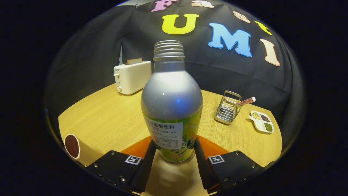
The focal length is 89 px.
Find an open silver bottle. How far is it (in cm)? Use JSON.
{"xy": [171, 95], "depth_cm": 6.7}
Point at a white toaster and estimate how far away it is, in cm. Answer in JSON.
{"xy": [132, 78], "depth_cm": 37.3}
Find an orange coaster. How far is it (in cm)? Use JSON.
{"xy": [137, 148], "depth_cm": 9.3}
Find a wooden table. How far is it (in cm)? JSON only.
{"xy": [109, 120], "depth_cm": 25.5}
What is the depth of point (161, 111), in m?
0.069
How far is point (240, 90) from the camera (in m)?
0.467
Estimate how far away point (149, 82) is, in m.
0.077
